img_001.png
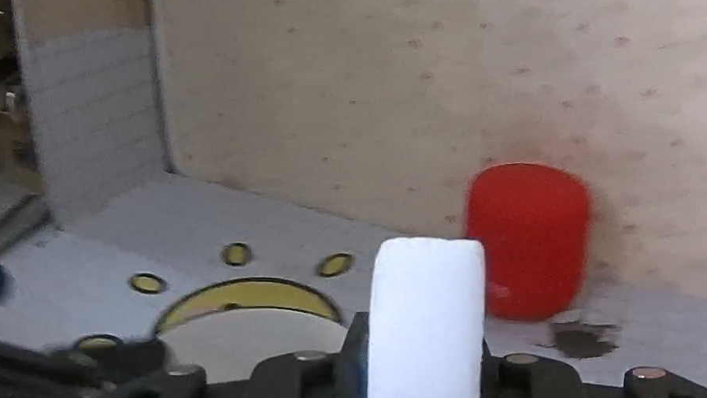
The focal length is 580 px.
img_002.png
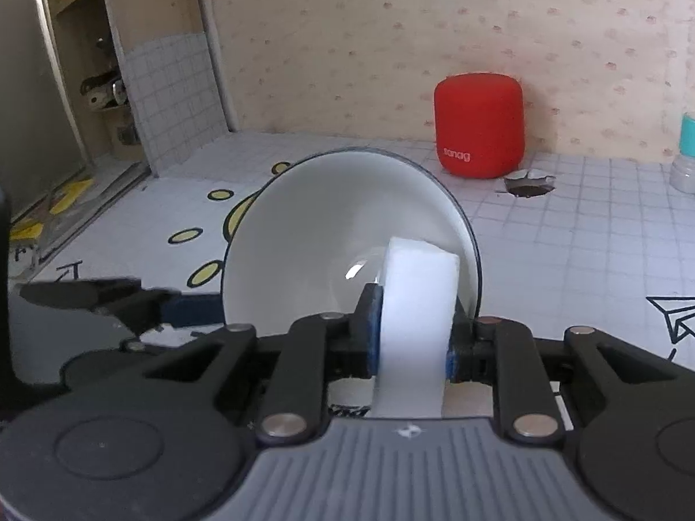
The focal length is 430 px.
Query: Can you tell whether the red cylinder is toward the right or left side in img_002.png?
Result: right
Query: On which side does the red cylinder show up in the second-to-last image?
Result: right
